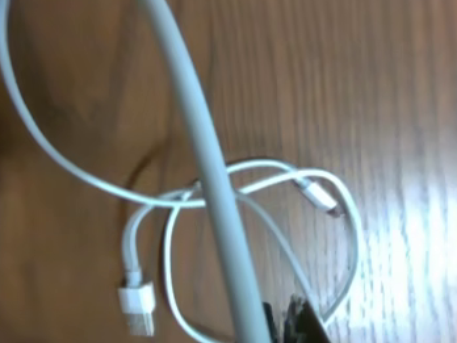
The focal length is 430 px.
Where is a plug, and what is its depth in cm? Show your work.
Position in the image: (138, 302)
Opposite edges: (133, 271), (142, 336)
Size in pixels = √((142 - 133)² + (336 - 271)²) = 66 px
Real size ≈ 3.5 cm
Depth = focal length · real size / size in pixels = 430 · 3.5 / 66 = 22.8 cm
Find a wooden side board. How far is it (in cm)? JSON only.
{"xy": [360, 50], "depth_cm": 21.8}
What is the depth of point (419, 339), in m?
0.25
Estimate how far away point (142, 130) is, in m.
0.20
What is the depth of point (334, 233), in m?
0.23
